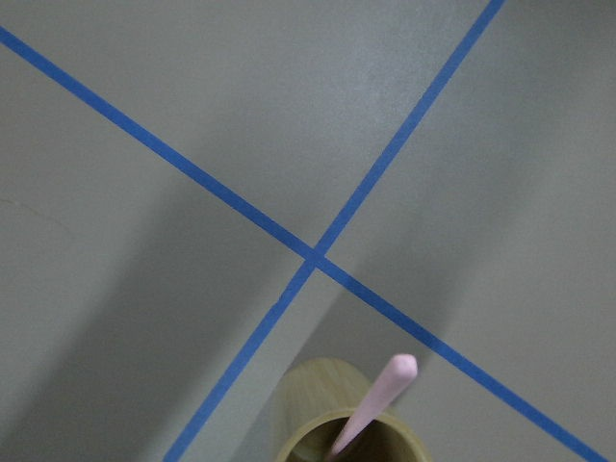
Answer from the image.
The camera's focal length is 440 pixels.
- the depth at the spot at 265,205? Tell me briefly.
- The z-distance from the camera to the spot at 265,205 is 339 mm.
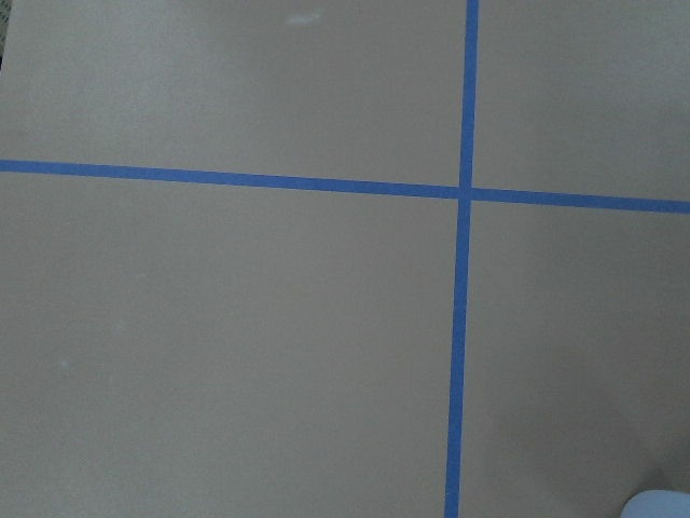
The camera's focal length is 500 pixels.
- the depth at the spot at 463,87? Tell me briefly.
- The z-distance from the camera to the spot at 463,87 is 410 mm.
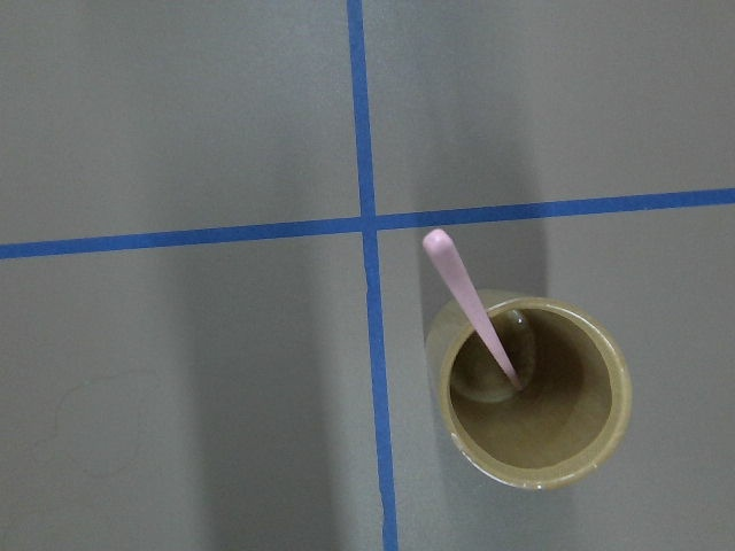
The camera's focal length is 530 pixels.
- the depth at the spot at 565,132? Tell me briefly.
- The z-distance from the camera to the spot at 565,132 is 346 mm.
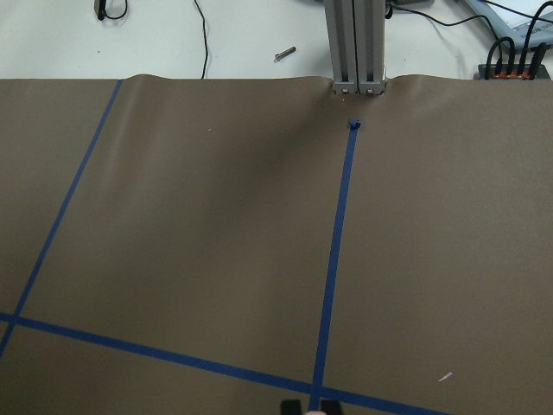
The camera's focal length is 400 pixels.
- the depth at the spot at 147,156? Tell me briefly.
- The z-distance from the camera to the spot at 147,156 is 585 mm.
